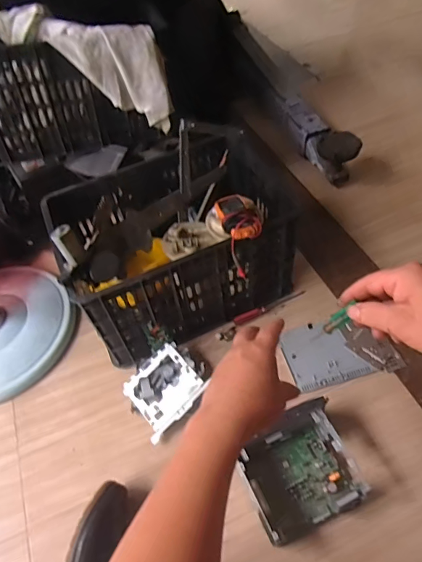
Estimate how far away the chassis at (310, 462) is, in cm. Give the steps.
Edges: (288, 408), (338, 514)
Physical size ≈ 21.2 cm
Apparent size = √((338 − 288)² + (514 − 408)²) = 117 px
Focal length ≈ 410 px
Distance = focal length × physical size ÷ apparent size = 410 × 21.2 ÷ 117 = 74.3 cm
